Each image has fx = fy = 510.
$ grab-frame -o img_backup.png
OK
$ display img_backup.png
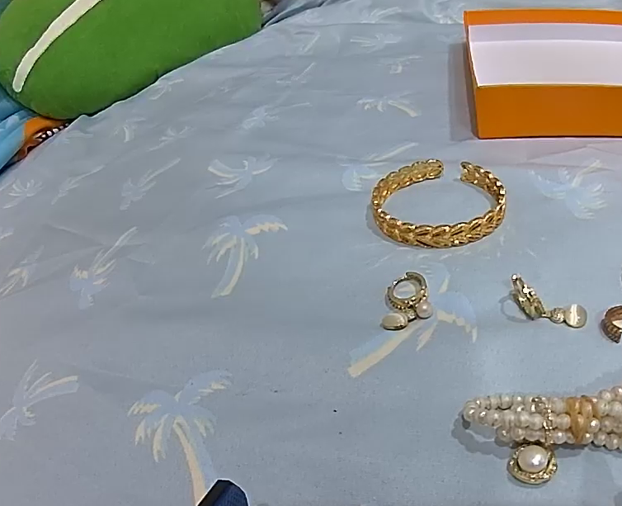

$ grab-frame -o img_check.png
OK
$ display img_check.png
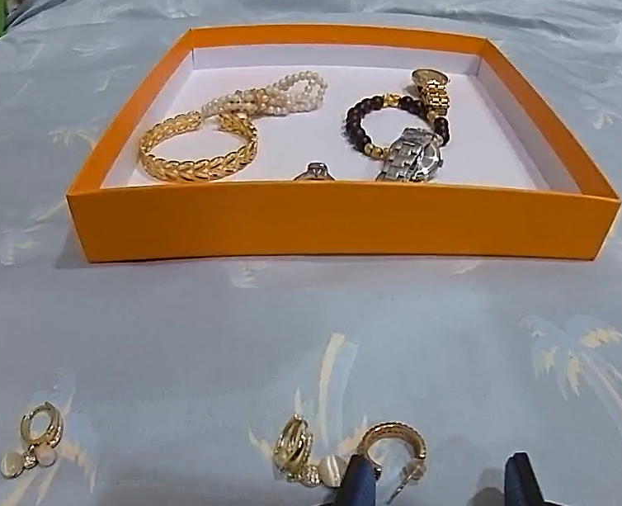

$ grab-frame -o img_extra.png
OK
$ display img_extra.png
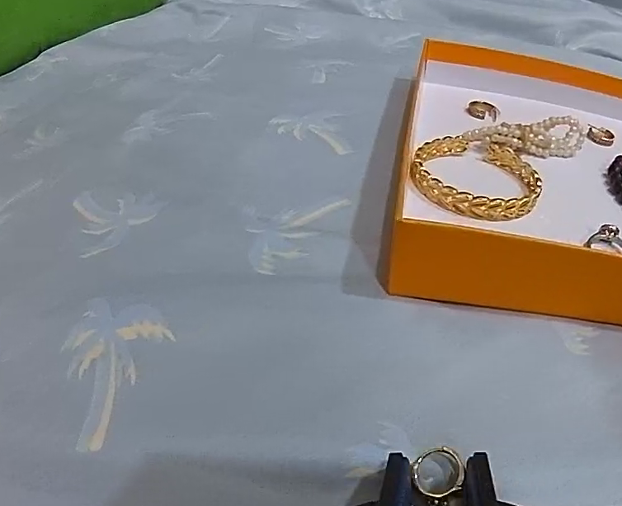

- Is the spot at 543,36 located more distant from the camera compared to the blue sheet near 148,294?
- Yes
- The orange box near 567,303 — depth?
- Along the camera's viewing axis, the orange box near 567,303 is 15.4 cm out.
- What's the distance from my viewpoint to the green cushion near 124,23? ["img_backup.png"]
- The distance between the camera and the green cushion near 124,23 comes out to 54.8 cm.
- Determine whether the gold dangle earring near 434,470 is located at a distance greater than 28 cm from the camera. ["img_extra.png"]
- No
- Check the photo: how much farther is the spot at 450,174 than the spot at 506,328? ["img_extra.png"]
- The extra depth of the spot at 450,174 over the spot at 506,328 is 7.3 cm.
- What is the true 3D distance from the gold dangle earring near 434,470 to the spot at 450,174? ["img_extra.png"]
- Taking depth into account, the gold dangle earring near 434,470 and the spot at 450,174 are 14.8 cm apart.
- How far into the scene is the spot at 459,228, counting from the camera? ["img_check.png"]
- From where the picture was taken, the spot at 459,228 is about 17.9 cm away.
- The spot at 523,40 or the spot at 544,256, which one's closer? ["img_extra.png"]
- Comparing how far the spot at 544,256 and the spot at 523,40 are from the camera, the nearer is the spot at 544,256.
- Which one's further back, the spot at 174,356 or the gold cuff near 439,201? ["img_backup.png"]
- Between the spot at 174,356 and the gold cuff near 439,201, the greater distance from the camera belongs to the gold cuff near 439,201.
